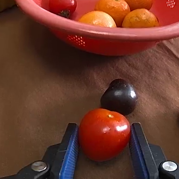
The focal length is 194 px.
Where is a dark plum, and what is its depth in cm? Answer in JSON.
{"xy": [119, 96], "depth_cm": 13.9}
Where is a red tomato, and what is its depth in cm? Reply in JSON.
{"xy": [104, 138], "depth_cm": 10.4}
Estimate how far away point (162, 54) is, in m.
0.20
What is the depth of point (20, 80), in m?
0.16
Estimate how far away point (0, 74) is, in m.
0.16
